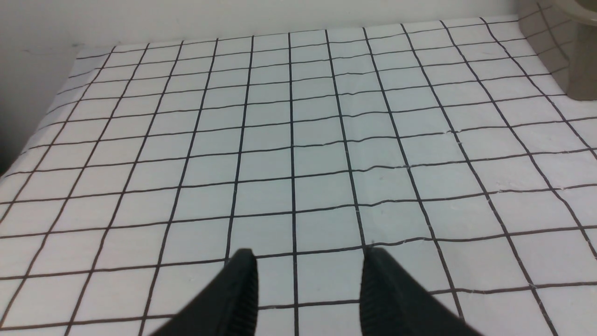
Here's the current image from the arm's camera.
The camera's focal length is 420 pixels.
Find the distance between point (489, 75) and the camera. About 43.3 cm
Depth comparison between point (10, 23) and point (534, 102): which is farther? Point (10, 23)
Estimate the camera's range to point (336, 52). About 50.4 cm
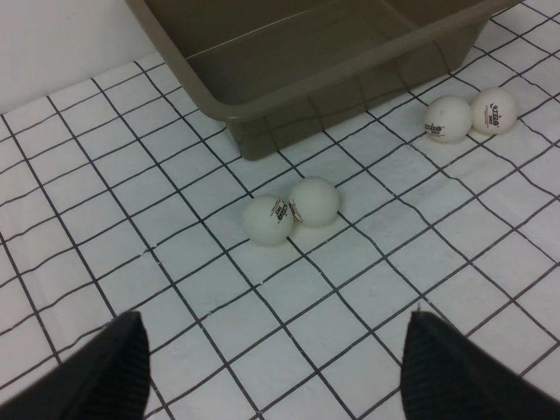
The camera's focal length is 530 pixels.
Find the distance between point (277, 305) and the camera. About 38.7 cm
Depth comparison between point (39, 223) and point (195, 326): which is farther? Point (39, 223)
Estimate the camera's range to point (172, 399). About 34.9 cm
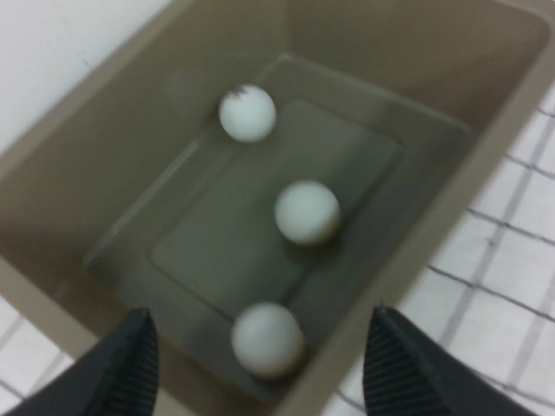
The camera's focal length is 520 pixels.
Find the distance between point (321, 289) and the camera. About 31.9 cm
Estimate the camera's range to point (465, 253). About 32.4 cm
